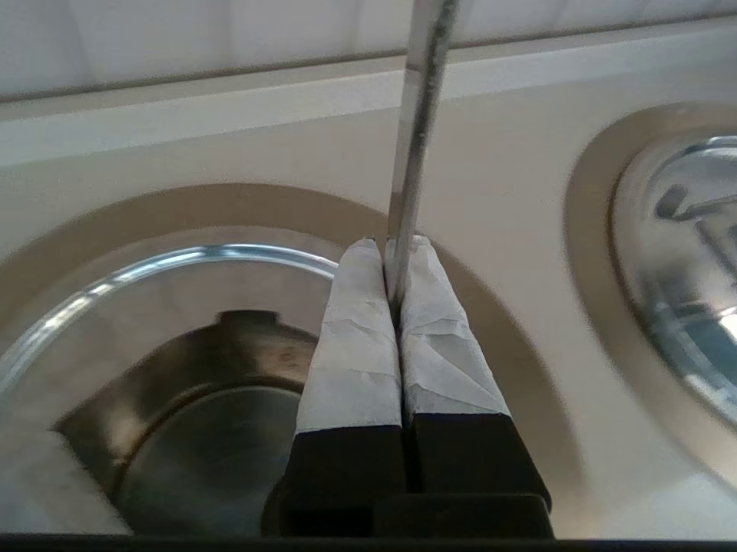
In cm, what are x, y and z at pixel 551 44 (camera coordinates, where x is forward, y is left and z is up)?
(37.1, -13.3, 16.9)

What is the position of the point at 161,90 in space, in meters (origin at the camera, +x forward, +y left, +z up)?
(0.287, 0.122, 0.109)

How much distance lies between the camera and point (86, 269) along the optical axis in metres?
0.245

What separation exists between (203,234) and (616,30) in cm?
34.8

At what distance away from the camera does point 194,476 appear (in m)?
0.216

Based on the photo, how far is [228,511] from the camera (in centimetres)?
21.0

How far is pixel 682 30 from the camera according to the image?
40.9cm

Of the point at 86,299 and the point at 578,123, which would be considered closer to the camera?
the point at 86,299

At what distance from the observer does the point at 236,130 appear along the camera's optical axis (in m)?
0.310

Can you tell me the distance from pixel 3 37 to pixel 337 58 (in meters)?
0.183

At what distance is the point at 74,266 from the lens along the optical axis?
24.7 centimetres

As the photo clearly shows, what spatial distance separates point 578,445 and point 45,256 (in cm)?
28.6

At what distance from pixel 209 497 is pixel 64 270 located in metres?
0.136

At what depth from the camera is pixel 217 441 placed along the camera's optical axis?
225 millimetres

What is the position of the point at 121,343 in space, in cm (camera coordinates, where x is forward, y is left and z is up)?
(23.4, 12.0, -3.3)

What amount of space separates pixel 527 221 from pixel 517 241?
0.018m

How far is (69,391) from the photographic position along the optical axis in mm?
219

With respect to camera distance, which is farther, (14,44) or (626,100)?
(626,100)

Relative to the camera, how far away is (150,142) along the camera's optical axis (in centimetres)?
29.3

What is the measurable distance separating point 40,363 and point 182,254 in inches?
3.29
